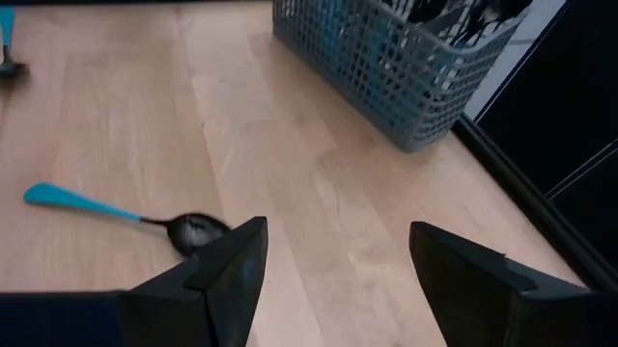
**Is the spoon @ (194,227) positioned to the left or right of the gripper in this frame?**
Left!

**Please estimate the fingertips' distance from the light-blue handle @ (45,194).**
The gap is 28.3 cm.

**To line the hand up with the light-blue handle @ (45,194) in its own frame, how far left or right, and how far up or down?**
The gripper should go 23.7 cm to the left and 5.3 cm down.

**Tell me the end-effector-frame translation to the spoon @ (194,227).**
The hand-frame displacement from the fingertips to the spoon @ (194,227) is 10.6 cm to the left, 7.5 cm down and 12.8 cm forward.

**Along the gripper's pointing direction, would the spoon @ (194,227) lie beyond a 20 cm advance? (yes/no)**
No

